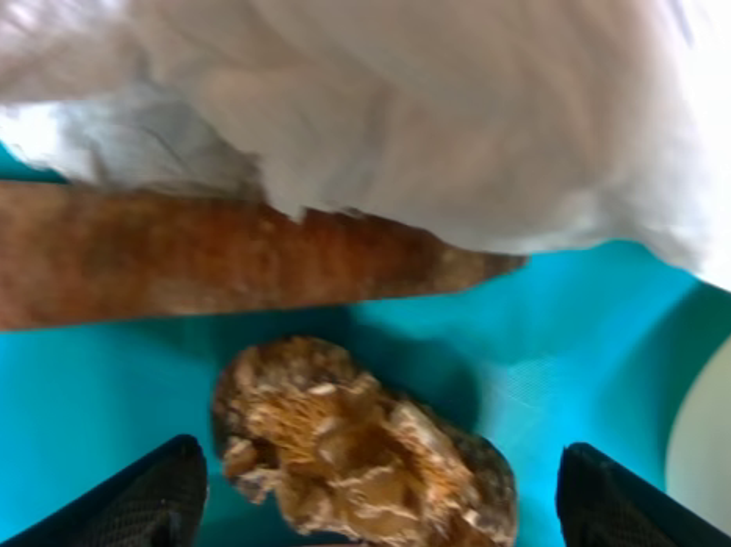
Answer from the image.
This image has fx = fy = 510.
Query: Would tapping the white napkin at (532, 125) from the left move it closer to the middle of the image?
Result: no
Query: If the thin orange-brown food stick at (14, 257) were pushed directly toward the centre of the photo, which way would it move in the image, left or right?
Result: right
